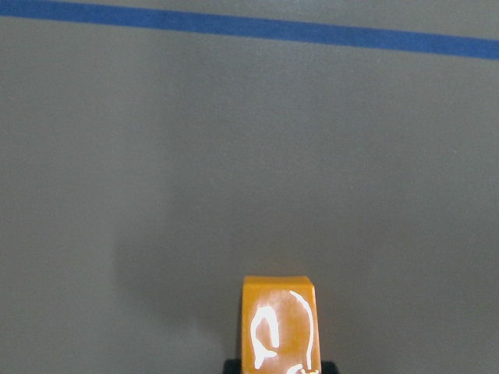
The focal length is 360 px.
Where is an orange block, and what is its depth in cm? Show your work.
Pixel: (279, 330)
Endpoints: (242, 324), (316, 324)
Size in the image = 316 - 242 = 74 px
Actual size ≈ 3.1 cm
Depth = focal length · actual size / size in the image = 360 · 3.1 / 74 = 15.1 cm
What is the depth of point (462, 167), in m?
0.179
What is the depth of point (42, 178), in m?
0.181
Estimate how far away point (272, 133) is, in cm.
18.1
